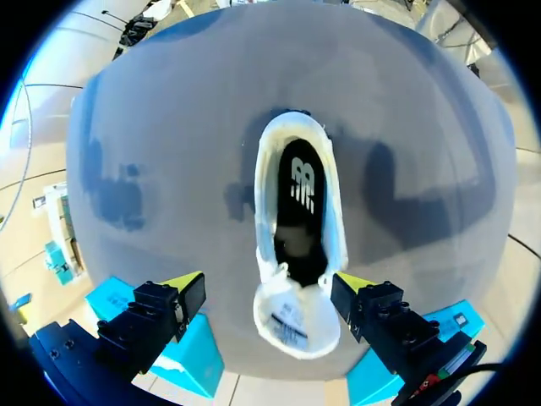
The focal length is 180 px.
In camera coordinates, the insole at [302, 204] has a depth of 19.5 centimetres.
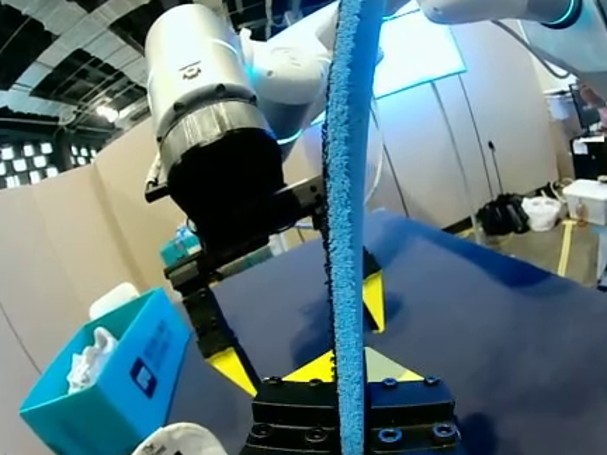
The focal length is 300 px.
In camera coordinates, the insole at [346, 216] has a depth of 5.6 centimetres.
